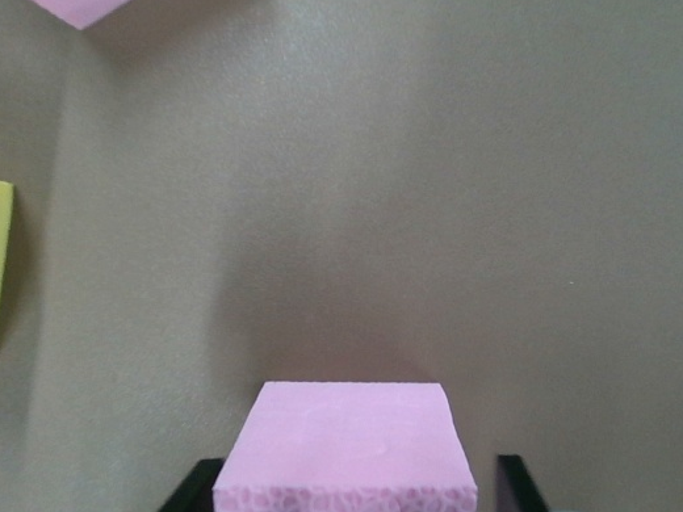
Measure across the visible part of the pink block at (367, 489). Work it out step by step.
Physical size ≈ 5.7 cm
Opposite edges: (214, 489), (476, 489)
Size in pixels = 476 - 214 = 262 px
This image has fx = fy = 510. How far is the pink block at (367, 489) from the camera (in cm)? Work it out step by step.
Distance from the camera = focal length · physical size / size in pixels = 510 · 5.7 / 262 = 11.1 cm
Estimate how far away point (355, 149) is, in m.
0.159
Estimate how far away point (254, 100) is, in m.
0.155
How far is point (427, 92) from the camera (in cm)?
15.7
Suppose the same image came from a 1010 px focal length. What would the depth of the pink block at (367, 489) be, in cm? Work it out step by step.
Distance from the camera = focal length · physical size / size in pixels = 1010 · 5.7 / 262 = 22.0 cm
